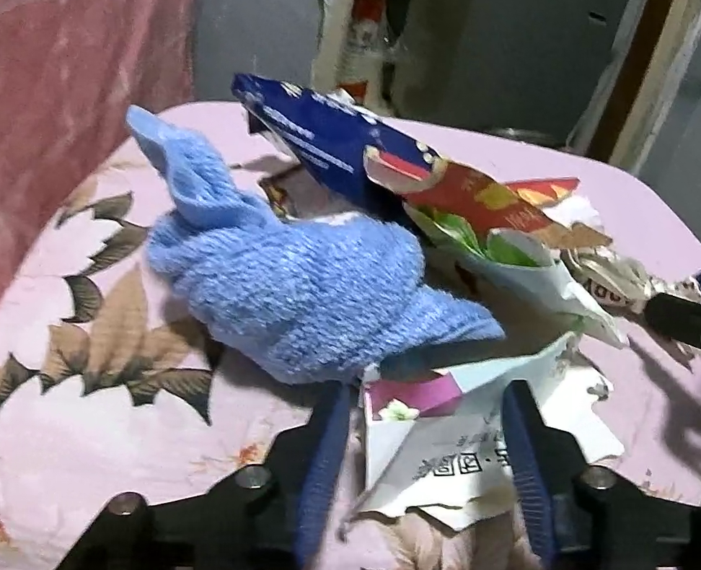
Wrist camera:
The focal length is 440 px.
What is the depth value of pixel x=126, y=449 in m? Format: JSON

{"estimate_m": 0.121}

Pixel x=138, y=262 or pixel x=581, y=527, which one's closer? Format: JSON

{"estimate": "pixel x=581, y=527"}

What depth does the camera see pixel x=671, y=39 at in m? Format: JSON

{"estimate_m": 0.661}

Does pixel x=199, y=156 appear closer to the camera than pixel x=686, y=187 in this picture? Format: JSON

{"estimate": true}

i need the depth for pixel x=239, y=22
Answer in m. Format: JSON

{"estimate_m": 0.613}

